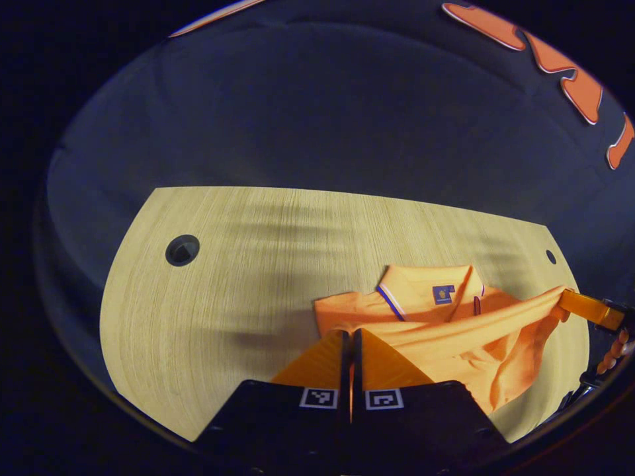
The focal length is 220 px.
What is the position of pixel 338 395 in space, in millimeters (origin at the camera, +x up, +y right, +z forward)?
(-70, 5, 61)

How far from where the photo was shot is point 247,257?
273mm

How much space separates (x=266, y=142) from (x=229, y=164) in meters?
0.080

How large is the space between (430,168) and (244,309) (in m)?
0.359

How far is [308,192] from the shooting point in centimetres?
36.1

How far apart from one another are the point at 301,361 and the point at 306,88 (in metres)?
0.295

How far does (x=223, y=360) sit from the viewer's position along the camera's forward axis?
0.184m

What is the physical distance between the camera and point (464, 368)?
0.169 meters

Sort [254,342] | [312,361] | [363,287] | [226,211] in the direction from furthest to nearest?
[226,211]
[363,287]
[254,342]
[312,361]

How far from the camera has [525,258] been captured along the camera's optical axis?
0.304m

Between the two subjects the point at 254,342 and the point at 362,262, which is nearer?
the point at 254,342

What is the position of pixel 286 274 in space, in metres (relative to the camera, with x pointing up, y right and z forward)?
(-0.051, -0.040, 0.263)

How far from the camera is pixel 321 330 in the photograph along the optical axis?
0.216 m

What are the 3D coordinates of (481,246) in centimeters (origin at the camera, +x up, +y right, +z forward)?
(-1.8, 31.4, 31.8)

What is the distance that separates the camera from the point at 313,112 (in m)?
0.227

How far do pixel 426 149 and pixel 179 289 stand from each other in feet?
1.365

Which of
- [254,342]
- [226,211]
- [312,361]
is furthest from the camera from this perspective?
[226,211]

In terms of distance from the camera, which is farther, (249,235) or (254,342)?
(249,235)

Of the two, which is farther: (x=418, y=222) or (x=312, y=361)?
(x=418, y=222)

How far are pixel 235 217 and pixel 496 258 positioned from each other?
48.2 centimetres

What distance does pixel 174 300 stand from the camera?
21.9 cm

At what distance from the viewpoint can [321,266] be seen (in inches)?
10.87

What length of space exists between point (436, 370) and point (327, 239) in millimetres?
250
